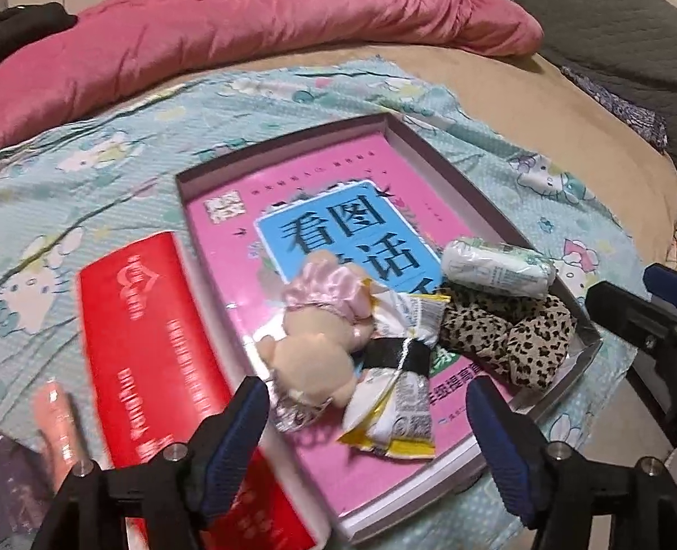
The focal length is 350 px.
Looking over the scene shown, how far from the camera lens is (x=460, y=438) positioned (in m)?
0.192

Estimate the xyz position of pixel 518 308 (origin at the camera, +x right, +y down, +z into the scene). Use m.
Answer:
(0.126, 0.023, 0.220)

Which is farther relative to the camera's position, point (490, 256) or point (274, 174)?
point (274, 174)

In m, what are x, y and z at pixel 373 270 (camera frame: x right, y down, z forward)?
(0.026, -0.003, 0.258)

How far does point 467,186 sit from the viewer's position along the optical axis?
11.18 inches

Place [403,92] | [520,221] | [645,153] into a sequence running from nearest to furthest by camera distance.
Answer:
1. [520,221]
2. [403,92]
3. [645,153]

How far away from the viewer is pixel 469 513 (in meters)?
0.174

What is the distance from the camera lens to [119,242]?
262 mm

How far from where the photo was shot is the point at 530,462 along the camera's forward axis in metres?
0.065

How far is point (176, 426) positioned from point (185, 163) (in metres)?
0.281

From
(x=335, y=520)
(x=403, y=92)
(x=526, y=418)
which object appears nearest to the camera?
(x=526, y=418)

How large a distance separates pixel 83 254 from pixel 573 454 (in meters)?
0.350

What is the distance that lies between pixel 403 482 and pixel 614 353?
0.878 feet

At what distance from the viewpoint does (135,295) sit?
153mm

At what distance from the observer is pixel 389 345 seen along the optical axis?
0.192m

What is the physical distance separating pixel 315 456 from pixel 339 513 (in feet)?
0.125

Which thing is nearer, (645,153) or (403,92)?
(403,92)

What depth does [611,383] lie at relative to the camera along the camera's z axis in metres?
0.260

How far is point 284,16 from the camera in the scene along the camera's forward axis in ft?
1.552

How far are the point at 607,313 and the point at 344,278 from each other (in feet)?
0.494

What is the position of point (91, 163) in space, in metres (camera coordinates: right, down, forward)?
(-0.289, -0.131, 0.312)

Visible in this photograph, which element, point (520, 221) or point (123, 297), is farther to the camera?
point (520, 221)

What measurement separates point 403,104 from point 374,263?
27.1 centimetres
